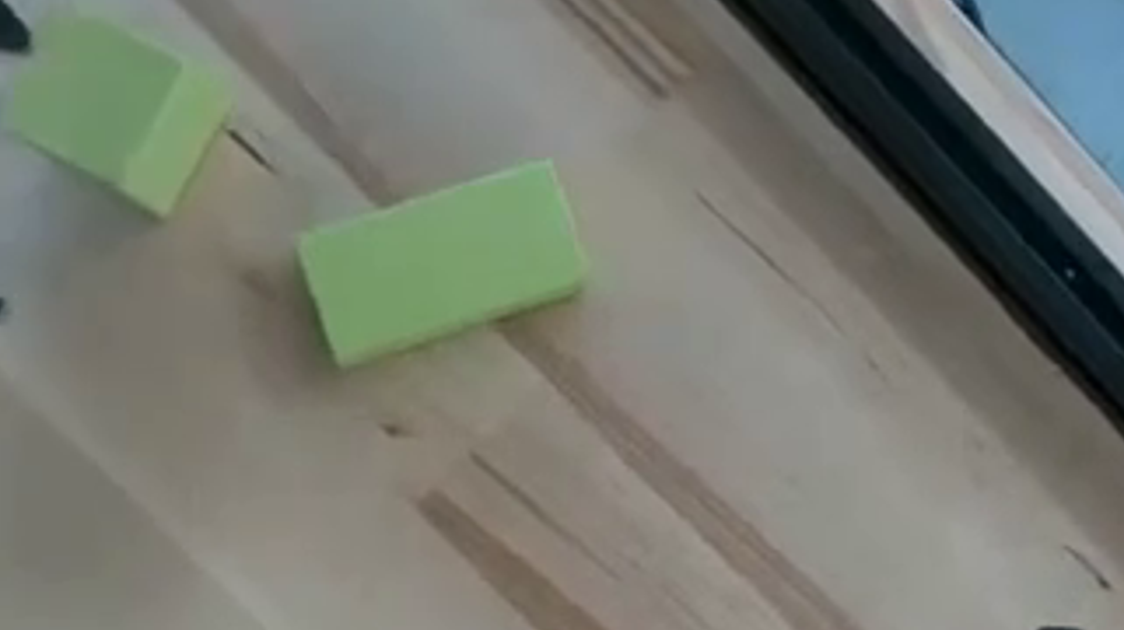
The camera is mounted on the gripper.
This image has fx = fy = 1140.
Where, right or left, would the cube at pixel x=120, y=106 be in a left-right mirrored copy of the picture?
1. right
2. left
1
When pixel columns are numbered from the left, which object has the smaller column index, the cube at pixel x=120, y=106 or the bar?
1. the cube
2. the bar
1
